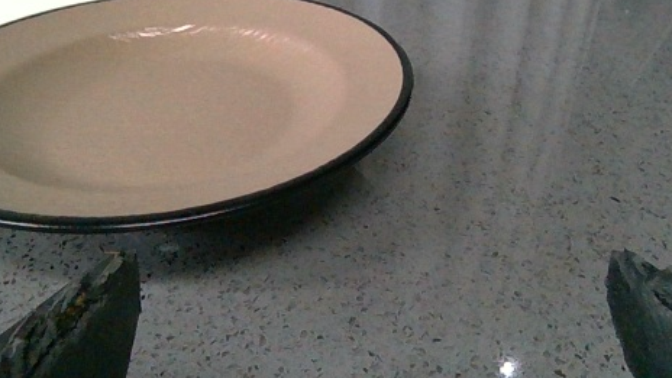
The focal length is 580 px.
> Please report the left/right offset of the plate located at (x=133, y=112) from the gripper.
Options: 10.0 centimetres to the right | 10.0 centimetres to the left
10.0 centimetres to the left
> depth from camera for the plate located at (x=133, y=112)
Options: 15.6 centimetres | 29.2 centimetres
29.2 centimetres
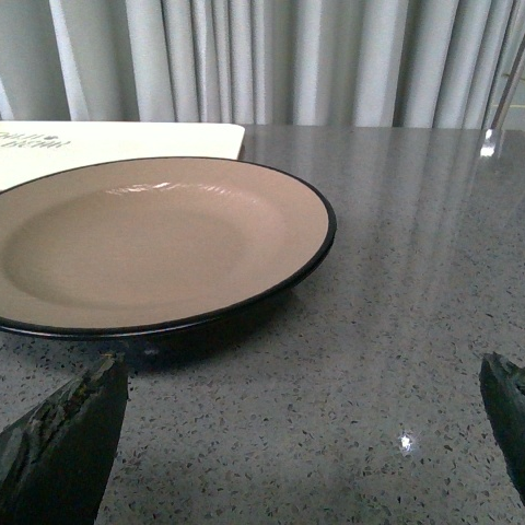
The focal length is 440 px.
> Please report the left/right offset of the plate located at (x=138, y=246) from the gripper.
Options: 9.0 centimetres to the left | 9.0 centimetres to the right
9.0 centimetres to the left
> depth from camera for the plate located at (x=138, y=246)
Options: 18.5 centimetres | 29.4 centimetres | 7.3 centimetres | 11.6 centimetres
29.4 centimetres
